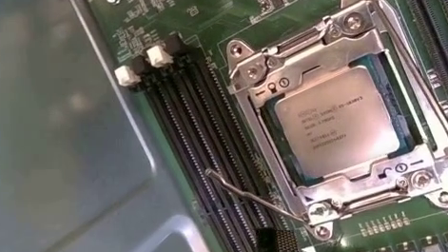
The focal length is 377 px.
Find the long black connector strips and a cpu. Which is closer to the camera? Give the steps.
Long black connector strips: pixel (192, 128), depth ≈ 18.3 cm
Cpu: pixel (334, 125), depth ≈ 15.6 cm
Compare the depths: 15.6 < 18.3
Closer: cpu
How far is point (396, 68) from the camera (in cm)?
14.6
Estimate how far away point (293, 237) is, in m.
0.147
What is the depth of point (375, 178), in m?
0.157
